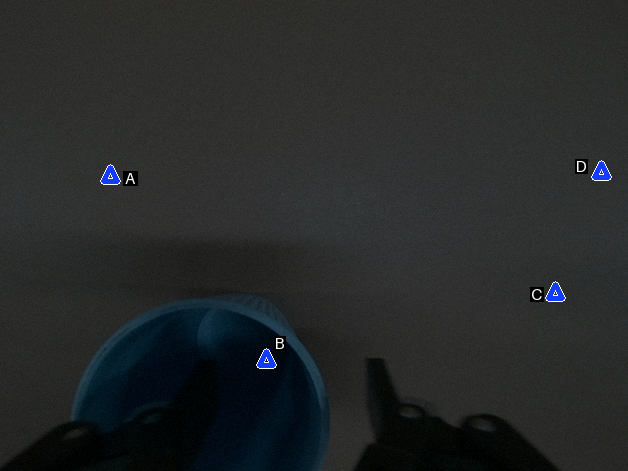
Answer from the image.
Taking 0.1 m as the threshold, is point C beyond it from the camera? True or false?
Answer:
true
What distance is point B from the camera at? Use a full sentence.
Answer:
The distance from the camera to point B is 0.216 m.
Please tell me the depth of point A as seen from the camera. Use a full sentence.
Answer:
The camera's distance to point A comes out to 0.209 m.
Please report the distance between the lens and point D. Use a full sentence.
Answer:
In camera coordinates, point D has a depth of 0.226 m.
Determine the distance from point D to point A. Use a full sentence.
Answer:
The distance from point D to point A is 0.286 m.
